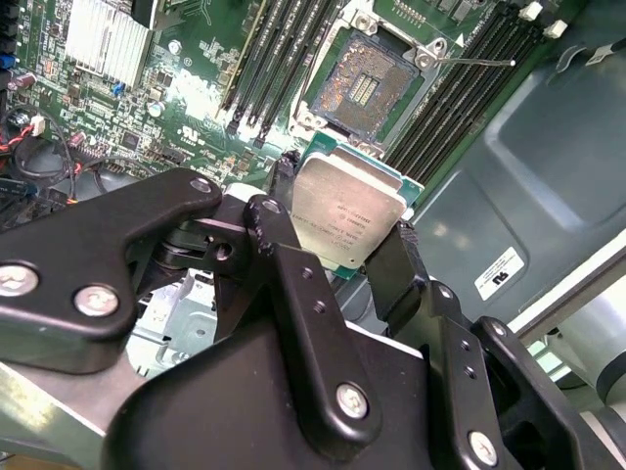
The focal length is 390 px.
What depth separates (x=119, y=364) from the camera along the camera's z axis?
0.209 ft

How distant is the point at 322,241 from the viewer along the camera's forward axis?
0.503 ft

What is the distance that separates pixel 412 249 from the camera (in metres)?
0.141

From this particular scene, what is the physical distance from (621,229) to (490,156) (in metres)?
0.121

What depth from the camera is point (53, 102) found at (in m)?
0.269

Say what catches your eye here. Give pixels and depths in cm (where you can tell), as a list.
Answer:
- thin locking lever (474, 61)
- cpu (349, 220): 14.8 cm

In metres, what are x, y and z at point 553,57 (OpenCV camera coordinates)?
(0.153, -0.112, 0.243)

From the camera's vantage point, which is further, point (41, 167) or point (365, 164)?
point (41, 167)

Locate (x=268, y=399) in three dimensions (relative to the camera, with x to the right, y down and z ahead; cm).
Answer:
(-0.7, 2.8, 6.4)

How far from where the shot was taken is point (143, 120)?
0.276m

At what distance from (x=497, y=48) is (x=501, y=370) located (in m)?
0.219

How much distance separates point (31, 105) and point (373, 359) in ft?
0.991

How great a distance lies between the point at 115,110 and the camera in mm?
272

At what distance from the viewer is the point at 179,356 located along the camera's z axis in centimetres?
29.9

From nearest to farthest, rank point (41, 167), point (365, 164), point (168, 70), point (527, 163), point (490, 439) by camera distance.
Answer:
1. point (490, 439)
2. point (365, 164)
3. point (527, 163)
4. point (168, 70)
5. point (41, 167)

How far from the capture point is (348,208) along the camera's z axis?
14.5cm

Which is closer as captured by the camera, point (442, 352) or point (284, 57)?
point (442, 352)

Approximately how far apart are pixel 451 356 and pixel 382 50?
0.214m
